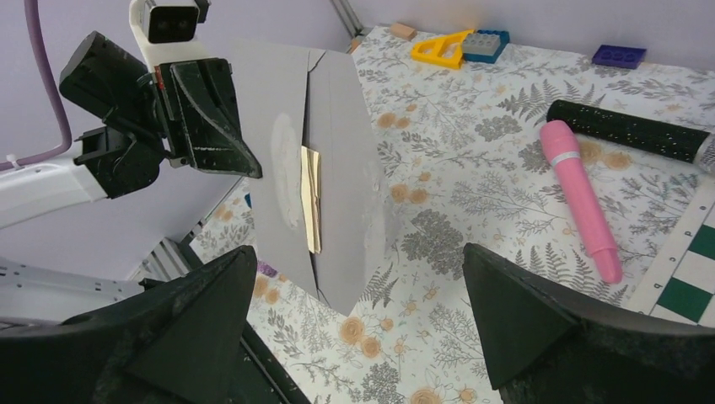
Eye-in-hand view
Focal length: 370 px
Need the closer of the spot at pixel (384, 318) and the spot at pixel (300, 290) to the camera.
The spot at pixel (384, 318).

If you measured from the camera, would the spot at pixel (204, 255) or the spot at pixel (137, 325) be closer?
The spot at pixel (137, 325).

depth of the spot at pixel (634, 325)
6.6cm.

Estimate the camera's range to the spot at pixel (27, 103).
61.4cm.

How far off is the spot at pixel (275, 75) from whoever took this picture?
26.4cm.

what is distance between the spot at pixel (300, 290) and the spot at pixel (384, 318)
16.5cm.

